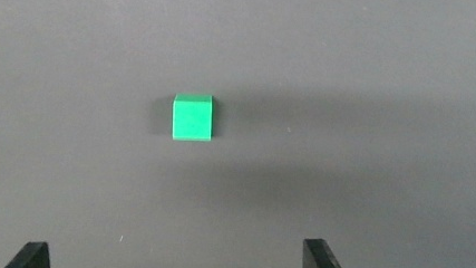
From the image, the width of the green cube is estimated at four centimetres.
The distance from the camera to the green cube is forty centimetres.
